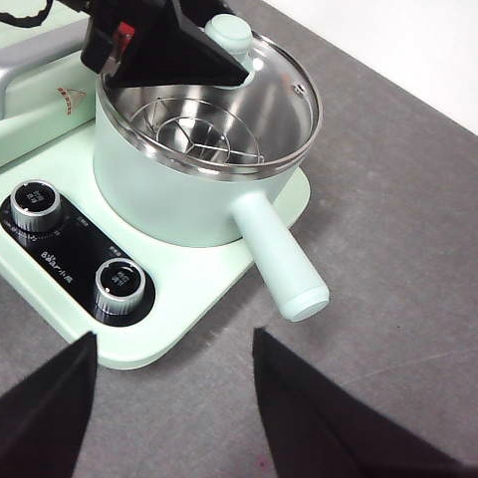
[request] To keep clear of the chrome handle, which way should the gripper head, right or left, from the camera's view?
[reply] Right.
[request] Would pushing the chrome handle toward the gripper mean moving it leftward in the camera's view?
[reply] No.
